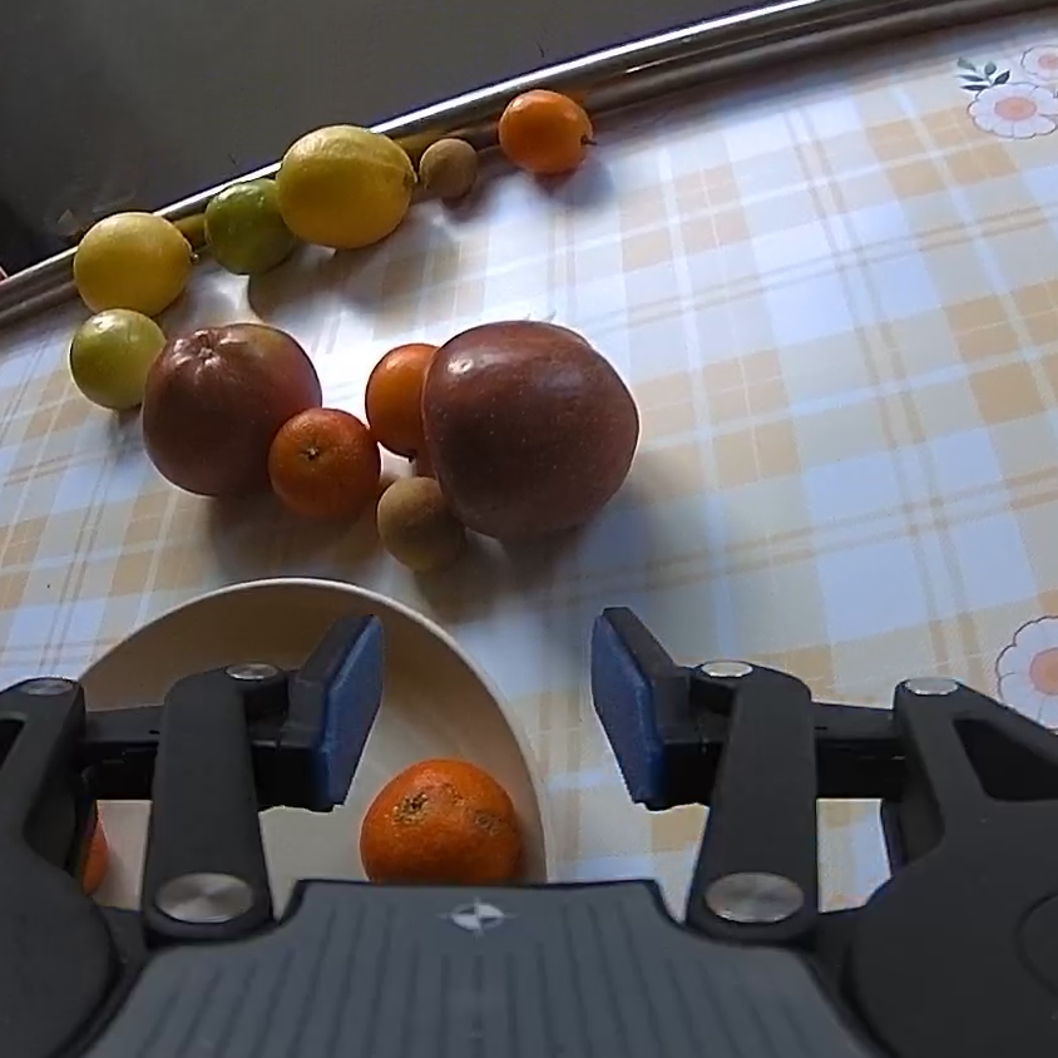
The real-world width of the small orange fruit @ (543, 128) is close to 1.5 in.
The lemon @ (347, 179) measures 2.4 in across.
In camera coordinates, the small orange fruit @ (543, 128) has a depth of 15.2 in.
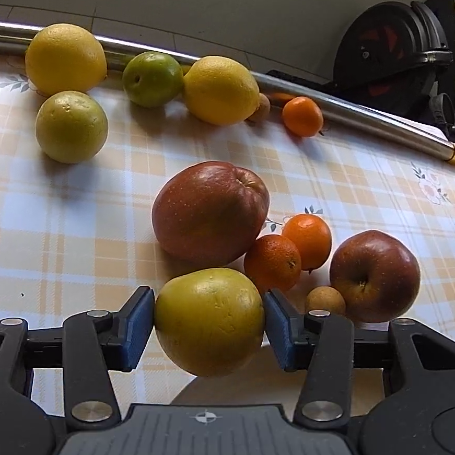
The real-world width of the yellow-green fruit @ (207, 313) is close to 1.5 in.
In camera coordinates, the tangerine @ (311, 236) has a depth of 10.1 in.
